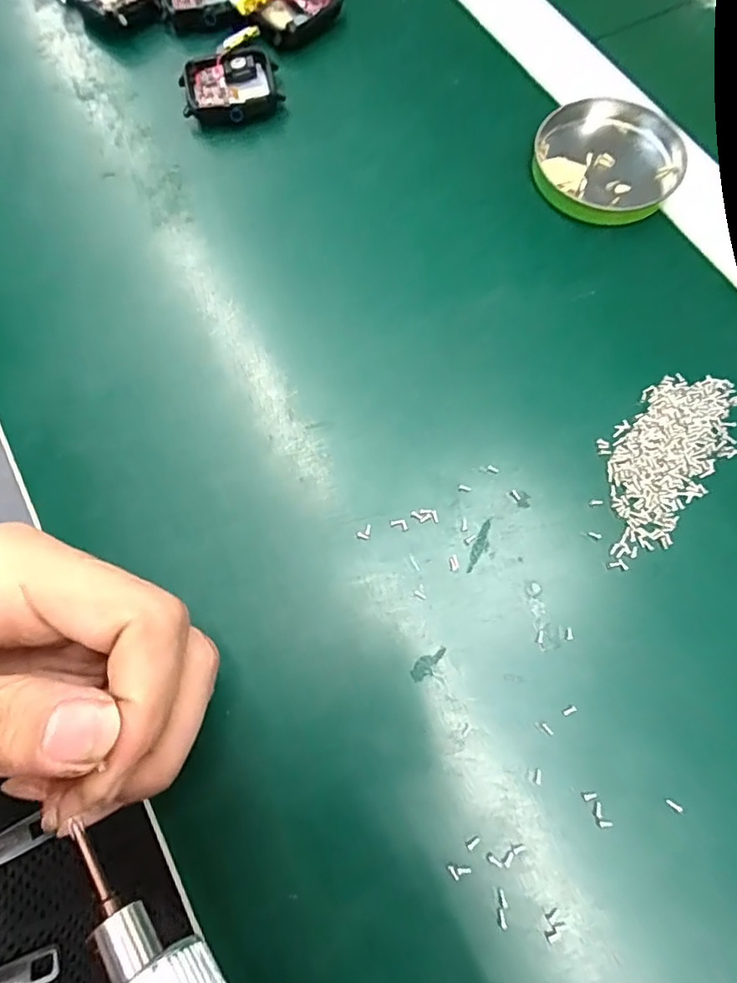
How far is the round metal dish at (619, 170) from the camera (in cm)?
24.7
